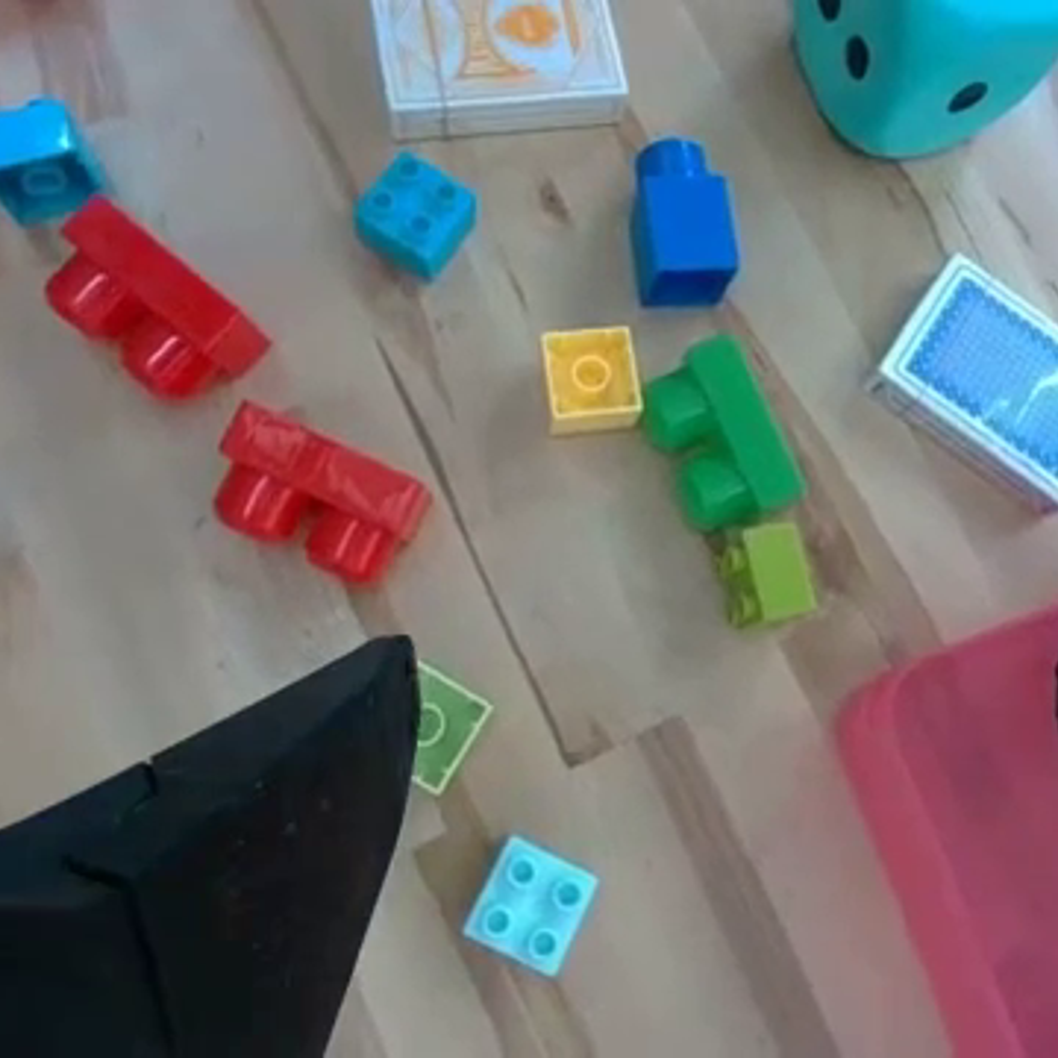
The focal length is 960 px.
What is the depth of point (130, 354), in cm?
30.7
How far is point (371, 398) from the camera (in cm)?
34.3
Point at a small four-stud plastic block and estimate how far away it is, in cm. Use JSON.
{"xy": [301, 480], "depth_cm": 30.2}
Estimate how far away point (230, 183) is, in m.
0.351
